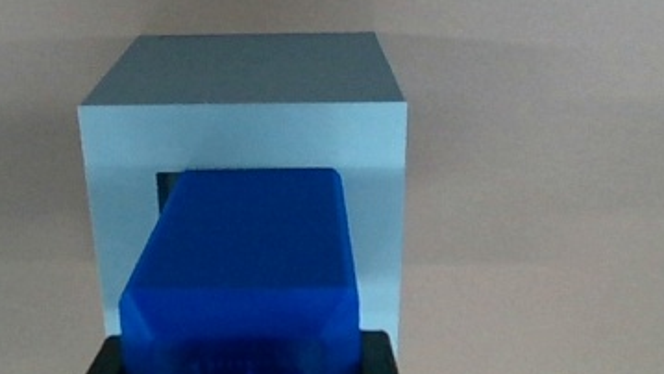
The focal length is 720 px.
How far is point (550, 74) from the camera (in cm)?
27.8
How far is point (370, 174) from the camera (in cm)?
20.4
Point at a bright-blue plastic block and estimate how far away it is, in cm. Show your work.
Location: (241, 297)
Edges: (123, 344), (360, 340)
Size in pixels = sqrt((360 - 123)**2 + (344 - 340)**2) = 237 px
Actual size ~ 4.5 cm
Distance = focal length * actual size / size in pixels = 720 * 4.5 / 237 = 13.7 cm
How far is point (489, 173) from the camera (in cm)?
29.0
